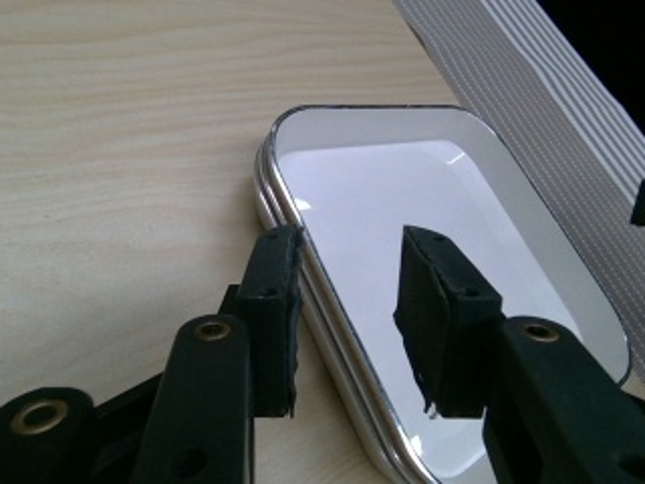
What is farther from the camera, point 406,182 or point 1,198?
point 406,182

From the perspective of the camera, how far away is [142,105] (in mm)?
178

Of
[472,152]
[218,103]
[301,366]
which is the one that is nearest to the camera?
[301,366]

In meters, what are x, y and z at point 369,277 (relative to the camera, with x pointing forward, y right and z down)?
(0.187, 0.020, 0.015)

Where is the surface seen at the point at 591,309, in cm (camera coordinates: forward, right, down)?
(21.8, 13.3, 3.4)

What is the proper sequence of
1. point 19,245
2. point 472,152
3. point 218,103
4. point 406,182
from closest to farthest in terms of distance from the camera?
1. point 19,245
2. point 218,103
3. point 406,182
4. point 472,152

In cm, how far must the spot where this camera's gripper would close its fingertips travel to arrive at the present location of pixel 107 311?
7.9

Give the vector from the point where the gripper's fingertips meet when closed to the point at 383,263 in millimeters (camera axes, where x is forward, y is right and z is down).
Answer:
(82, 20, 2)

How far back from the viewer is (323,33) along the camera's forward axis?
0.27m

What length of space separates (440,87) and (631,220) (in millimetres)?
150

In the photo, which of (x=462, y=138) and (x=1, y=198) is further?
(x=462, y=138)

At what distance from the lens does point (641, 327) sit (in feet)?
0.94

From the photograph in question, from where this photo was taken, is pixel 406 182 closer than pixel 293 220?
No

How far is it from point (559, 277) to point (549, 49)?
0.35 m

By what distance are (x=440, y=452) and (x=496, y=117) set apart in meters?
0.25

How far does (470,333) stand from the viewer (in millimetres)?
71

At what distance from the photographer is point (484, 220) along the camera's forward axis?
24.3 centimetres

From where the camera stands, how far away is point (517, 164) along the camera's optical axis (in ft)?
0.78

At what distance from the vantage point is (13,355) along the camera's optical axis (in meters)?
0.12

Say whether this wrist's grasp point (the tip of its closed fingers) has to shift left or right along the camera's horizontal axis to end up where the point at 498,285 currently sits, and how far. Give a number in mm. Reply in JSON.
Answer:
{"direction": "right", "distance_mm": 83}

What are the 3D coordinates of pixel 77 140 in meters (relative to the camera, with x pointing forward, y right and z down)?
(0.157, -0.089, -0.037)

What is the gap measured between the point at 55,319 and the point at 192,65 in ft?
0.43

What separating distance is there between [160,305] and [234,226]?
0.04 meters

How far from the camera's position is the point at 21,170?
0.14 metres

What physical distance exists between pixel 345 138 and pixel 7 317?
0.495ft

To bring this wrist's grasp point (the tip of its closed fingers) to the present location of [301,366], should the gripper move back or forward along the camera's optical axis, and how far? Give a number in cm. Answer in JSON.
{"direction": "forward", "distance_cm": 4.4}

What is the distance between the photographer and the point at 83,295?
0.13 meters
